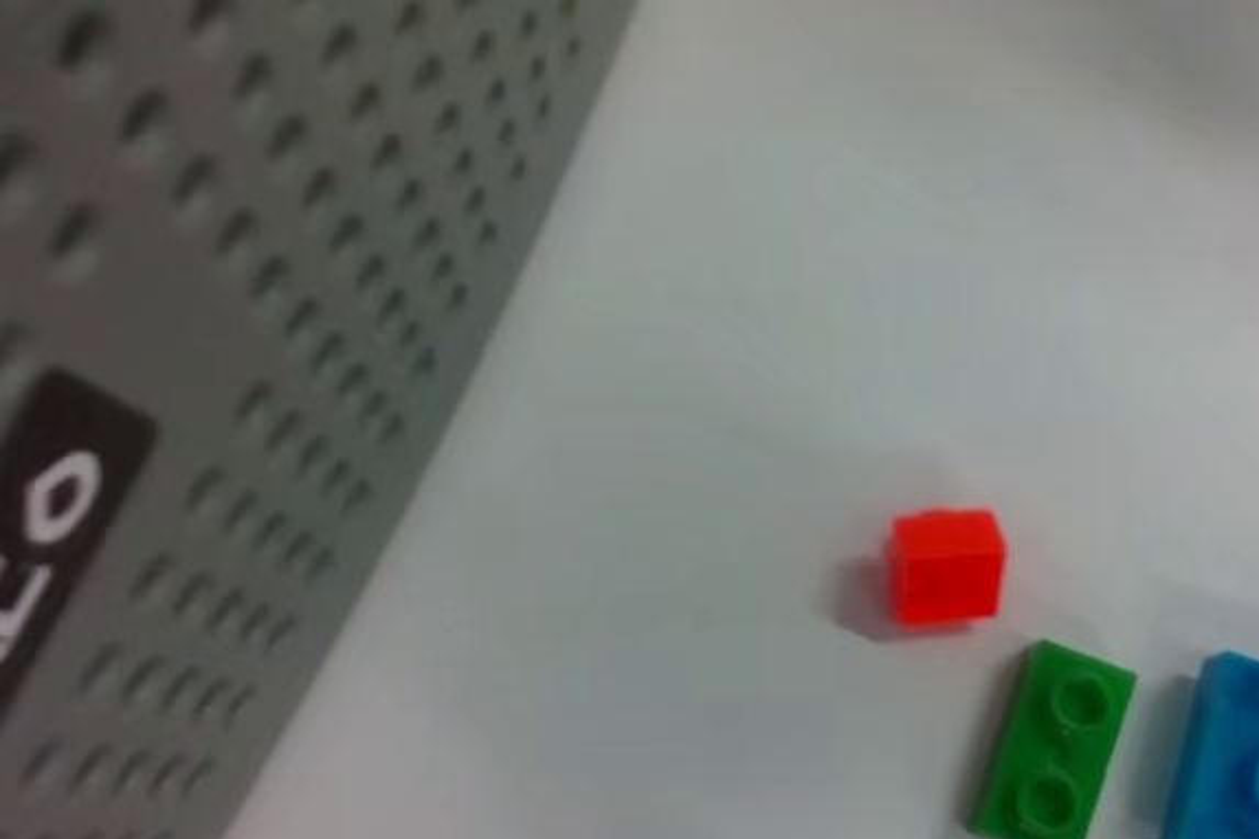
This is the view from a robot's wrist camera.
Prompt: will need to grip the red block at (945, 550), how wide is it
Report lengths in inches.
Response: ~0.7 in

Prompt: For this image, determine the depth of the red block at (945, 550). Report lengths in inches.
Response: ~8.0 in

